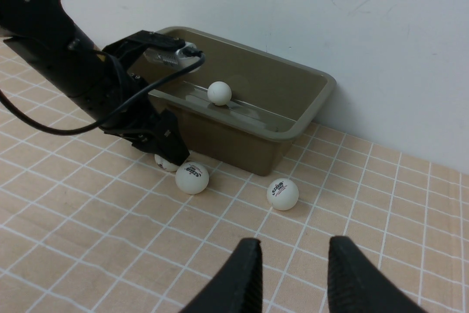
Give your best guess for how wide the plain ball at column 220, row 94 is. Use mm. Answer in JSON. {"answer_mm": 40}
